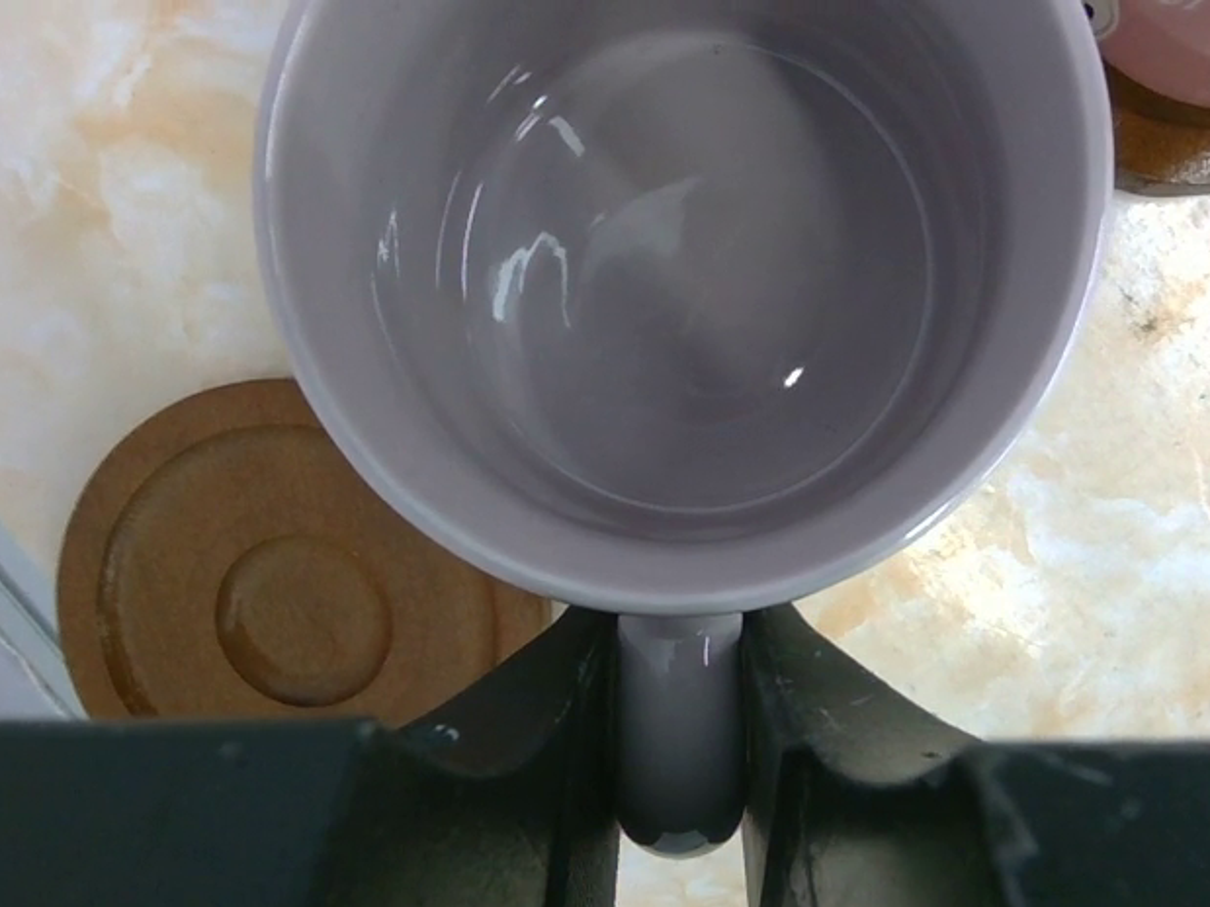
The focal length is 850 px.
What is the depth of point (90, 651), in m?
0.19
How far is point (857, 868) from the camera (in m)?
0.06
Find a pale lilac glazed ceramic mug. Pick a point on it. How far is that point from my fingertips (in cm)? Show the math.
Where the fingertips would meet: at (682, 579), depth: about 14.9 cm
Pale lilac glazed ceramic mug: at (683, 235), depth: about 13.6 cm
Forward = object depth - fingertip depth = 13.6 - 14.9 = -1.3 cm
Right of the fingertips: about 0.0 cm
Down from the fingertips: about -5.7 cm
Straight-line distance = sqrt(forward^2 + right^2 + down^2) = sqrt((-1.3)^2 + 0.0^2 + (-5.7)^2) = 5.8 cm
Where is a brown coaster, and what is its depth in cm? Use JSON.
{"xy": [262, 601], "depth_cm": 18.9}
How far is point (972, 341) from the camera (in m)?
0.10
